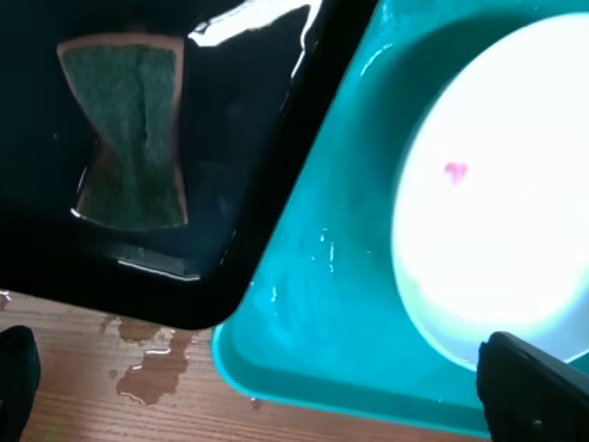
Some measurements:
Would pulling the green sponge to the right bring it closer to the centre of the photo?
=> yes
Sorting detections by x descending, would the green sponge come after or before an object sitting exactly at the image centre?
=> after
